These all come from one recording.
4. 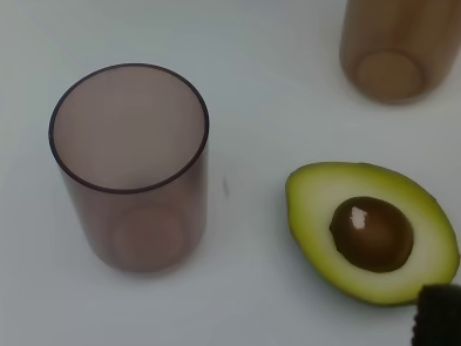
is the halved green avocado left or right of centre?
right
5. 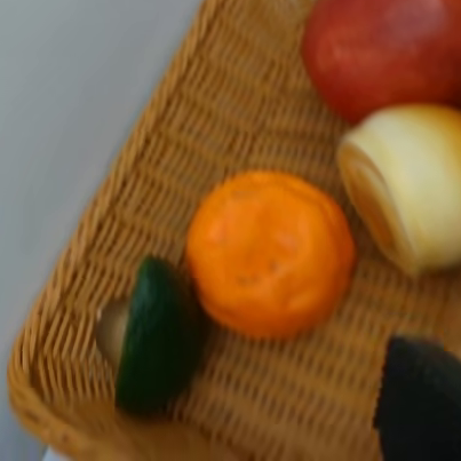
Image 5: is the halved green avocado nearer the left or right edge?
left
